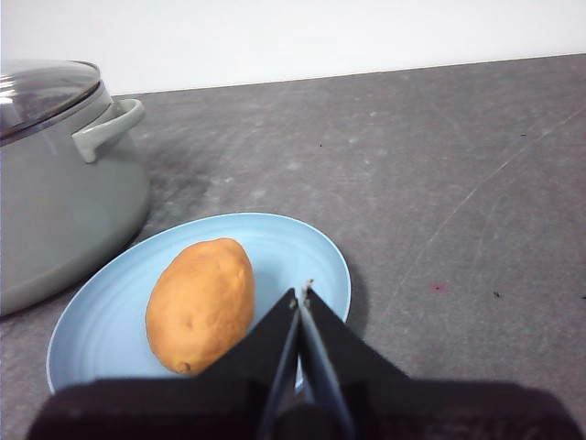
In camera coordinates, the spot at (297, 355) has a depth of 117 mm.
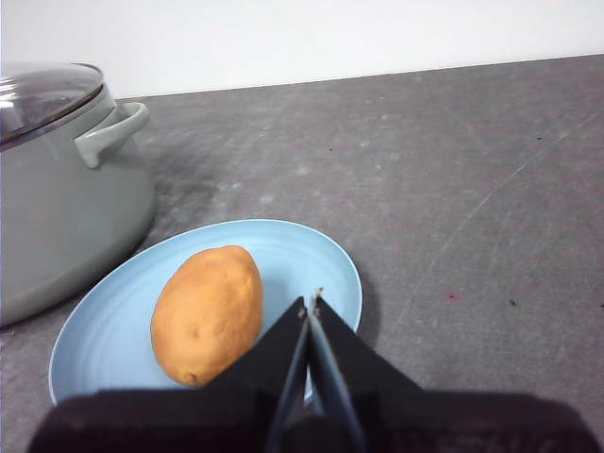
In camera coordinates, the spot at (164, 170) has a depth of 538 mm.
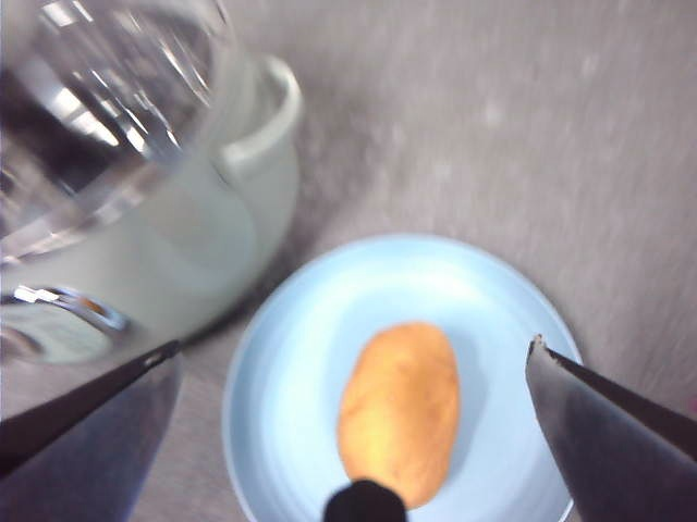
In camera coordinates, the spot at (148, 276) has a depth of 260 mm.
